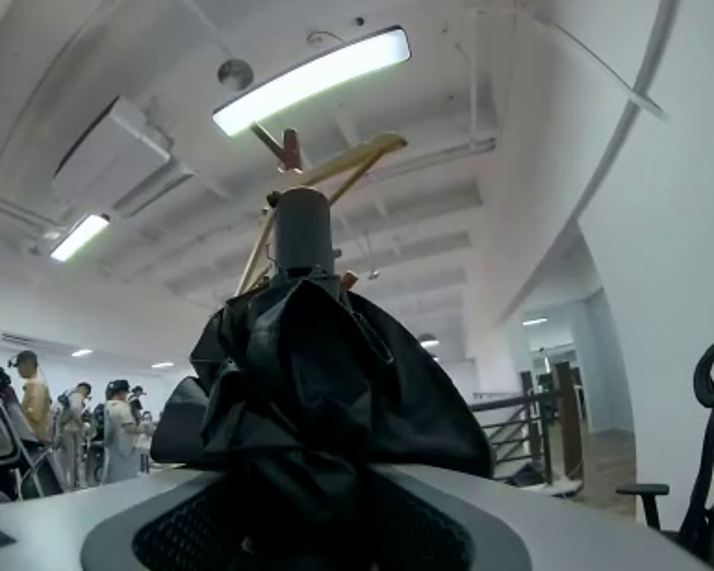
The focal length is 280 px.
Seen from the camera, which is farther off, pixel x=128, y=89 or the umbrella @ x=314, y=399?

pixel x=128, y=89

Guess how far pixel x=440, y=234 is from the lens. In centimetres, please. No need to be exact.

411

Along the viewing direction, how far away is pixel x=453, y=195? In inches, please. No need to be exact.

139

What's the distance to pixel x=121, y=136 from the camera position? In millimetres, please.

1251

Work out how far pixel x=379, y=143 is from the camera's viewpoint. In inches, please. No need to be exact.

10

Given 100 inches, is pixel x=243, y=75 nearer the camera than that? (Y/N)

Y

